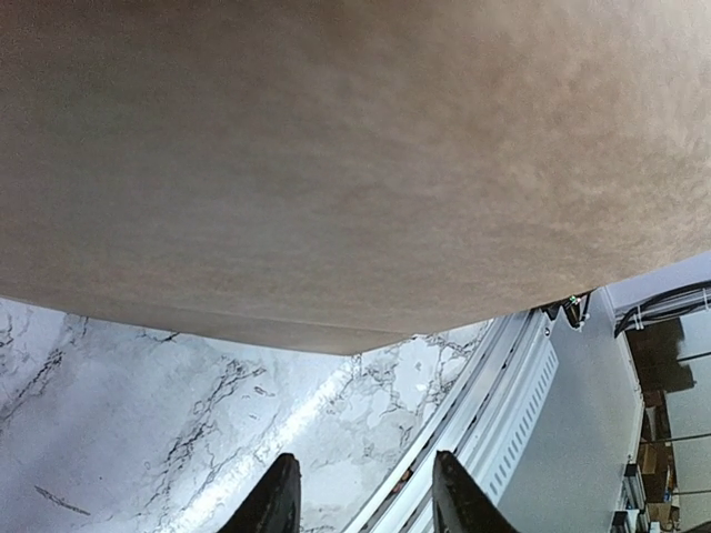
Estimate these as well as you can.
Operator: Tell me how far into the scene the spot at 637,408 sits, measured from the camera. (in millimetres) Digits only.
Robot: 642
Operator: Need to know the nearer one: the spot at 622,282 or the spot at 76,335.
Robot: spot at 76,335
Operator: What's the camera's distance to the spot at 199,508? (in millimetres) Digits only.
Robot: 151
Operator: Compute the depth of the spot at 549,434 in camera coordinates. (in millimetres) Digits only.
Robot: 366
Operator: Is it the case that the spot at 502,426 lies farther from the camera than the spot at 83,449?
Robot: yes
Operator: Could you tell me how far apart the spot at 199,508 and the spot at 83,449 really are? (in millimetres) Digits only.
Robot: 64
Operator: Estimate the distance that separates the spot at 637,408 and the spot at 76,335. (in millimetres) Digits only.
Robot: 938
